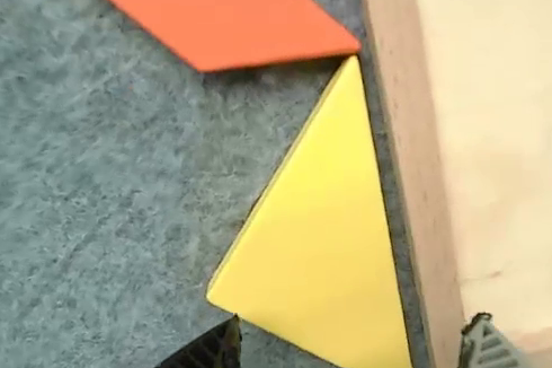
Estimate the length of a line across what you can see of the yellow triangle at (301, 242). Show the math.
Actual size ≈ 4.1 cm
Edge pixels: (225, 255), (386, 228)
Apparent size = √((386 − 225)² + (255 − 228)²) = 163 px
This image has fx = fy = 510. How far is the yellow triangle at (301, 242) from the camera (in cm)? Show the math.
Distance from the camera = focal length × actual size ÷ apparent size = 510 × 4.1 ÷ 163 = 12.8 cm
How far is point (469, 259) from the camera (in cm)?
13.3
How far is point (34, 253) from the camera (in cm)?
13.5
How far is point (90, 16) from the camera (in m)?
0.111
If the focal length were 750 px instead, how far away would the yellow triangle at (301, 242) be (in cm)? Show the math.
Distance from the camera = focal length × actual size ÷ apparent size = 750 × 4.1 ÷ 163 = 18.9 cm
